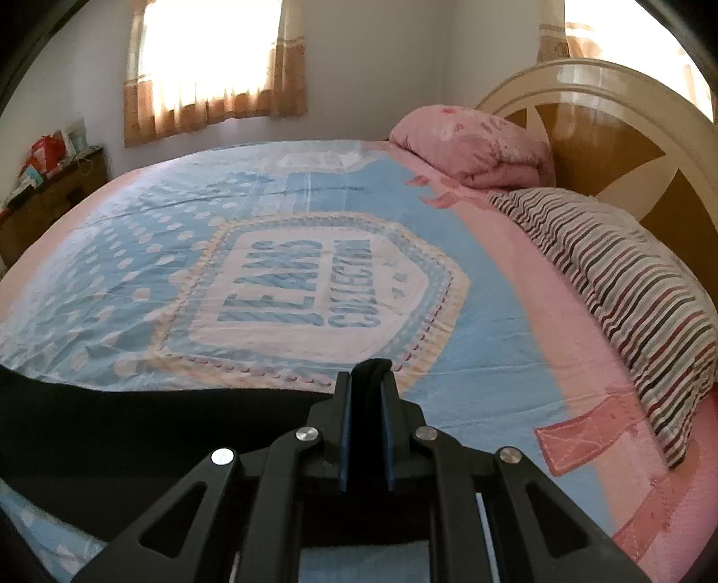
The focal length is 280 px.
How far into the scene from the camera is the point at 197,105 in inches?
50.63

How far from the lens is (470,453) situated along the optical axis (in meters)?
0.069

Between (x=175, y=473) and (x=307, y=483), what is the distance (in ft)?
0.502

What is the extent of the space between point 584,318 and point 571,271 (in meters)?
0.102

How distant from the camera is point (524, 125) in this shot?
0.741m

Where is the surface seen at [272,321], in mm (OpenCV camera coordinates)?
(-84, 11, 253)

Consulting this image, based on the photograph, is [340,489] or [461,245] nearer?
[340,489]

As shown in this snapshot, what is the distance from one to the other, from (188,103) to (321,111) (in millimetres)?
1013

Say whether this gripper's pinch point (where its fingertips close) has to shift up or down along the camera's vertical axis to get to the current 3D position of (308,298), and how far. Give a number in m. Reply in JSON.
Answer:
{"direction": "up", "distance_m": 0.049}

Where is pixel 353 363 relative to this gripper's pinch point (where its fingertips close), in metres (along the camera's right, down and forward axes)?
(-0.007, 0.008, 0.095)

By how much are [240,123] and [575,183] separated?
1990 millimetres

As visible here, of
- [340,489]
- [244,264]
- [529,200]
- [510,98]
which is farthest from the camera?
[510,98]

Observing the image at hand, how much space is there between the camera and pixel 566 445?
0.157 metres

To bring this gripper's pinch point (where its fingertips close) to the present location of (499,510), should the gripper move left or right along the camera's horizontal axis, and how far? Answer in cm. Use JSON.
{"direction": "right", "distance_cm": 3.3}

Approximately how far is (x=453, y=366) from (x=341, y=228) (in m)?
0.261

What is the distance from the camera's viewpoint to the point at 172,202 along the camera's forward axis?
0.487 m

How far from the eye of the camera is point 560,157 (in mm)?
617

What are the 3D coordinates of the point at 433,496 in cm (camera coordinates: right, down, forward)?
(1.8, 4.5, 5.4)

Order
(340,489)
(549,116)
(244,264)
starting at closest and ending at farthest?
(340,489) < (244,264) < (549,116)

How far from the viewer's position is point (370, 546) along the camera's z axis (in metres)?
0.117

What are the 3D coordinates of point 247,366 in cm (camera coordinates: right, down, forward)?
(-9.4, 4.7, 21.3)

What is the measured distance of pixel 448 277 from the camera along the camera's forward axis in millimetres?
319

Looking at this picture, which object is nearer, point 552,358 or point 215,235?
point 552,358

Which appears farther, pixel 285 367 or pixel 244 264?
pixel 244 264

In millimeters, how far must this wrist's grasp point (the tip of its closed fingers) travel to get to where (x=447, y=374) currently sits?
116

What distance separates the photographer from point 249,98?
4.466 feet

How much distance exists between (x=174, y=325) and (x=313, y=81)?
6.374ft
